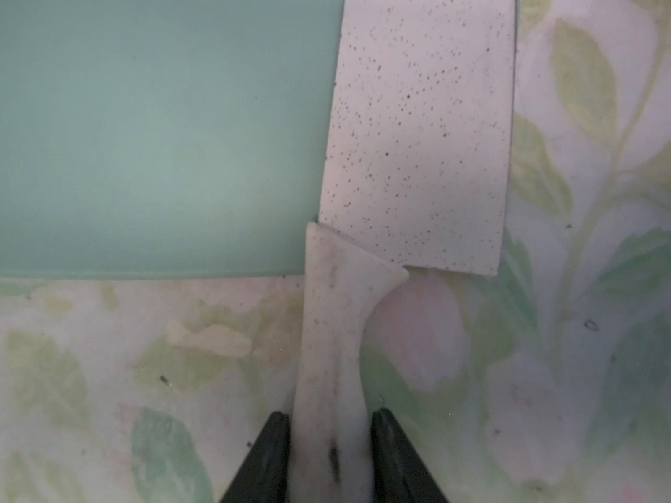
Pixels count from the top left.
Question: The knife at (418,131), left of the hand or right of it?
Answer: right

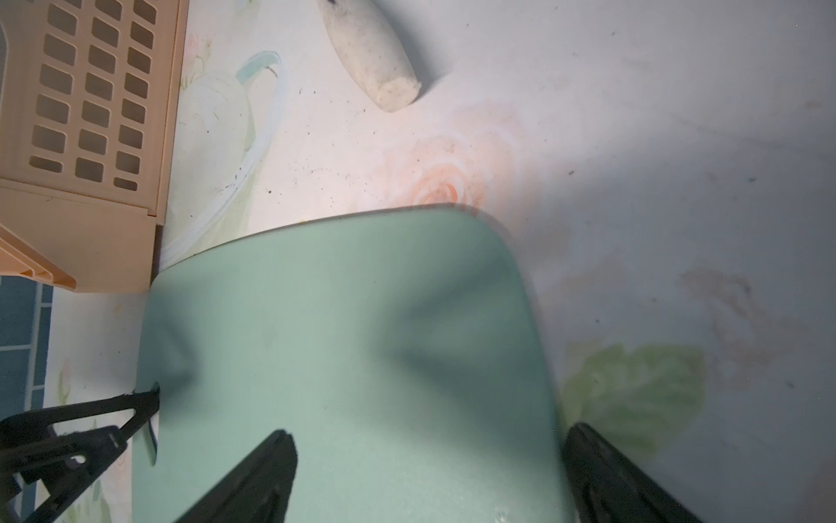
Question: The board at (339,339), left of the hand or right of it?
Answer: left

